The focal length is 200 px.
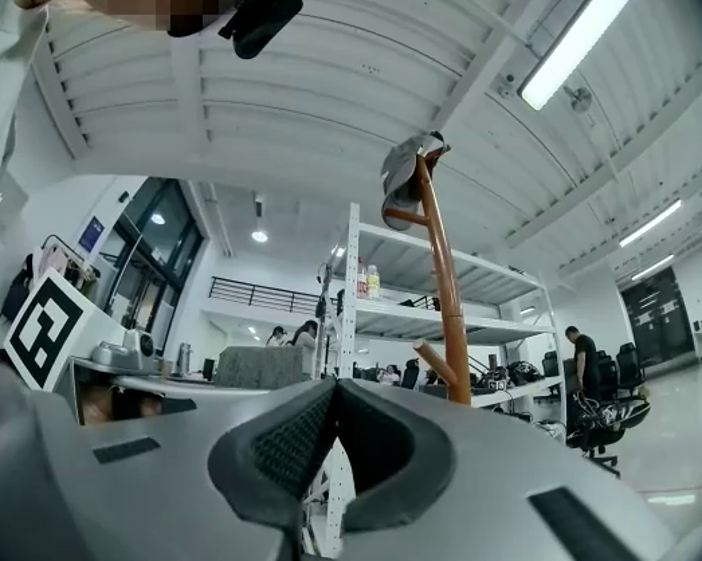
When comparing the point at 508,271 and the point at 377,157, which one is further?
the point at 377,157

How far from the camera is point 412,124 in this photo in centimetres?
137.6

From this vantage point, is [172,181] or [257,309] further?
[257,309]

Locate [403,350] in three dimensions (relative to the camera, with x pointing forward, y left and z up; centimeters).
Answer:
(454.3, -122.8, -163.8)

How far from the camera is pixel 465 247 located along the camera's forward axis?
284.9cm

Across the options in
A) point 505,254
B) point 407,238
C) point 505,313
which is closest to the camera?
point 407,238

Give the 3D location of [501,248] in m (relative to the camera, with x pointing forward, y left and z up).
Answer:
(2.584, -2.186, 0.449)

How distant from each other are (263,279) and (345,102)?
6097mm

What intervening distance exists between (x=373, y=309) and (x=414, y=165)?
22.94 inches

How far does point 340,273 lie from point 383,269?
30.3 cm

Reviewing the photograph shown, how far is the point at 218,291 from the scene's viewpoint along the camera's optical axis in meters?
6.039

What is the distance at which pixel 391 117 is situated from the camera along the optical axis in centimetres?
133.9

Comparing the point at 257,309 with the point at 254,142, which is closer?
the point at 254,142

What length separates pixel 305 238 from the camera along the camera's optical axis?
5.442 m

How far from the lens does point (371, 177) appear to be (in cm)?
189.6

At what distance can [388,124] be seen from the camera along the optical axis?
4.577 feet

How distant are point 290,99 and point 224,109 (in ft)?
1.886

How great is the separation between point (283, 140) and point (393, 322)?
1.732 meters

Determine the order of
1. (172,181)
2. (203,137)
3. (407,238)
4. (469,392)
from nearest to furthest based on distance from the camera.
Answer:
(469,392), (407,238), (203,137), (172,181)

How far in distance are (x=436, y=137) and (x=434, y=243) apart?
32.5 centimetres

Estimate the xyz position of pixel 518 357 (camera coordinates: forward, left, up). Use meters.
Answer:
(1.710, -1.740, -0.793)

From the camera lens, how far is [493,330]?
118.7cm

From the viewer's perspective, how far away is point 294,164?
1.744m
